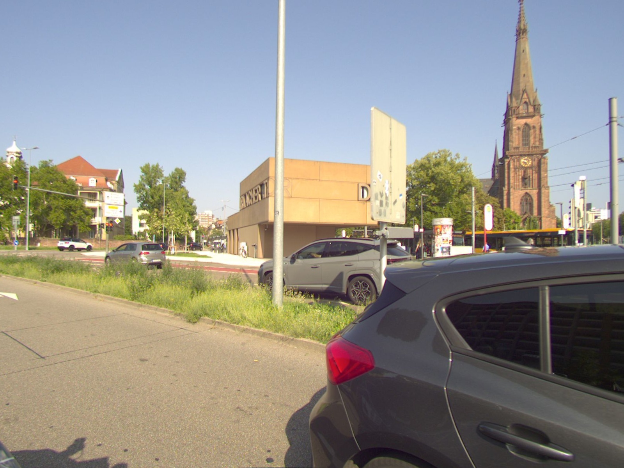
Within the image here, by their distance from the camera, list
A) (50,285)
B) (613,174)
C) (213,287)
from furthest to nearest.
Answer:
(613,174) → (50,285) → (213,287)

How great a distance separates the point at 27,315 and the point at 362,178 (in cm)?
2656

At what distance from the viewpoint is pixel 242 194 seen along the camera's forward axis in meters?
38.7

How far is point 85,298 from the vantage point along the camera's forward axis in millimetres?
9523

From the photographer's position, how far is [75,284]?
10.7 metres

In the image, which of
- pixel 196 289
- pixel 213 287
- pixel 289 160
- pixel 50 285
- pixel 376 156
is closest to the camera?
pixel 376 156

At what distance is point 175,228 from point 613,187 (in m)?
36.0

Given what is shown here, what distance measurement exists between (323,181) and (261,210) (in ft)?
17.3

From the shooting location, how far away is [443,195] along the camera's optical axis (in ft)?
261

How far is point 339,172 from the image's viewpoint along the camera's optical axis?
30731 millimetres

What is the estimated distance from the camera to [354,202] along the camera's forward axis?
31161 millimetres

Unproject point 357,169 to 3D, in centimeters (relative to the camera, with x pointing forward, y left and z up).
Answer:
(3129, -357, 502)

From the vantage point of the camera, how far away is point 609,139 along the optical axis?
16.2m

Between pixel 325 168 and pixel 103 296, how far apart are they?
22.8 meters

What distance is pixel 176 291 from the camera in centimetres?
756

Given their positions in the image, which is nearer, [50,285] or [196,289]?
[196,289]

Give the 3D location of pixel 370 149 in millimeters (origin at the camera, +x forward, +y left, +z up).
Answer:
(5626, -832, 1179)

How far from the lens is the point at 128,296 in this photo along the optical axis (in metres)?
8.59

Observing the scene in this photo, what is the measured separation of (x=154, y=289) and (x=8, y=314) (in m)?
2.90

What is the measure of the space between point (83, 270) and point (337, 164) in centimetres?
2080

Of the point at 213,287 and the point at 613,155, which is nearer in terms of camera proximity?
the point at 213,287

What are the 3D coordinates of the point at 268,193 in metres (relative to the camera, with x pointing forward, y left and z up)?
(28.76, 3.28, 2.94)

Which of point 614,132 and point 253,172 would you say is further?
point 253,172
